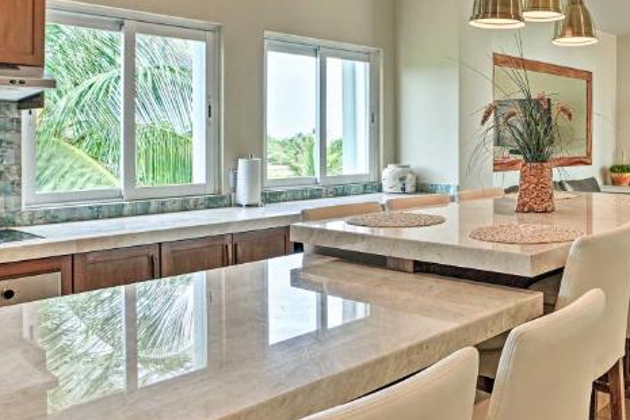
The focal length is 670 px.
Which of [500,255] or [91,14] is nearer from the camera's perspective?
[500,255]

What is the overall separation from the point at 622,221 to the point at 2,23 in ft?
9.30

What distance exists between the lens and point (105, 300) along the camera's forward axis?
1.79m

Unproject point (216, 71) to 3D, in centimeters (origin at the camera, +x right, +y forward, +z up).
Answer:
(-60, 441, 89)

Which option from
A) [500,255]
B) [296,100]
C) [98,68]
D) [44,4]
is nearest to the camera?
[500,255]

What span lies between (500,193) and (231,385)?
3.10 m

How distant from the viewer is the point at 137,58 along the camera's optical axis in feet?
13.6

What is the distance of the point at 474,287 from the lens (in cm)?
183

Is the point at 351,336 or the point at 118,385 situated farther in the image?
the point at 351,336

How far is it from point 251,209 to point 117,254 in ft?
3.55

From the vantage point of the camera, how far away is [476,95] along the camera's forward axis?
5.11 metres

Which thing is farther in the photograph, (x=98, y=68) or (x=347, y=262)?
(x=98, y=68)

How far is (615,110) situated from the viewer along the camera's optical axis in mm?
8211

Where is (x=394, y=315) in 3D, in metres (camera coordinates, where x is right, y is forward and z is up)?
(0.19, 1.53, -0.24)

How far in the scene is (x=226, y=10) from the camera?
4384 millimetres

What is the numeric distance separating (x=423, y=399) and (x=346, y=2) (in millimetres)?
4477

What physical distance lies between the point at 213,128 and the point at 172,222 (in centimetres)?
97

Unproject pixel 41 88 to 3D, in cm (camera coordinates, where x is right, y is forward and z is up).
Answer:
(-123, 338, 58)

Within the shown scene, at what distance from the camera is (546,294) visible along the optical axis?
2.17 metres

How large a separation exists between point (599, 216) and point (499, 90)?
122 inches

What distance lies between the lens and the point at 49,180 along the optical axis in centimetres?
386

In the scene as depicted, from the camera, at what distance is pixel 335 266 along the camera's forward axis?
2141 mm

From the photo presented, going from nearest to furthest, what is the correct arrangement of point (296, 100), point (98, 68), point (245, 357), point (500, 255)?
point (245, 357) → point (500, 255) → point (98, 68) → point (296, 100)
